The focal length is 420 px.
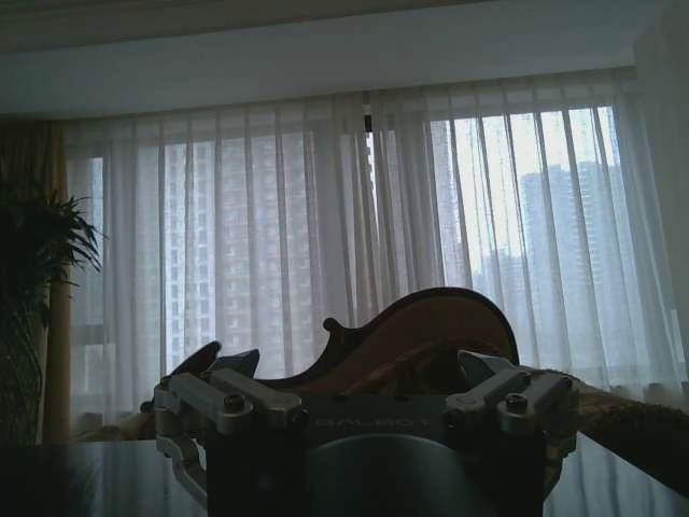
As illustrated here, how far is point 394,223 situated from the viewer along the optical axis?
100.98 inches

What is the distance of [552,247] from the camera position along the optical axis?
246.0 centimetres

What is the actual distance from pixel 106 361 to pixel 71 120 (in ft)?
5.10

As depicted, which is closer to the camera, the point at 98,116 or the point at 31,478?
the point at 31,478

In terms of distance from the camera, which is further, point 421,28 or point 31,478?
point 421,28

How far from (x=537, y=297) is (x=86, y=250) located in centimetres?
253.8

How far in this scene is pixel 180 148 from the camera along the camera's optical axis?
8.849ft

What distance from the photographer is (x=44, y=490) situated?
500mm

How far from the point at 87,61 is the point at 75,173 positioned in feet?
3.27

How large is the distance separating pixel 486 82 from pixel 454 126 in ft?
1.13

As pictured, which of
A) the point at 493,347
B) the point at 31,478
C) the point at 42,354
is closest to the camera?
the point at 31,478

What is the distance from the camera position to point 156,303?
8.497 ft

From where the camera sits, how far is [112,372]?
2582 millimetres

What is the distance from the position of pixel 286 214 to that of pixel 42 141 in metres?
1.61

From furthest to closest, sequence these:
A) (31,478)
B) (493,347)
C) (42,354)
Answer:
(42,354) > (493,347) > (31,478)

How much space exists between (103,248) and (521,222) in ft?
8.50

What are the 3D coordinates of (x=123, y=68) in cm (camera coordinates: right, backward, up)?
(-107.5, -206.6, 95.9)

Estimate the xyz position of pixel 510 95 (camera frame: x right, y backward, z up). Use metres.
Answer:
(1.057, -2.602, 1.035)

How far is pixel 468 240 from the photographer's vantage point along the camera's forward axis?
99.11 inches

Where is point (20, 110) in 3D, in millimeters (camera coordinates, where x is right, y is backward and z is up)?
(-1874, -2448, 890)

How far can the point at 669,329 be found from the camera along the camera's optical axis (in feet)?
7.80

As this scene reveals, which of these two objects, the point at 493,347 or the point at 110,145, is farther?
the point at 110,145

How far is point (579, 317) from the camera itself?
7.843ft
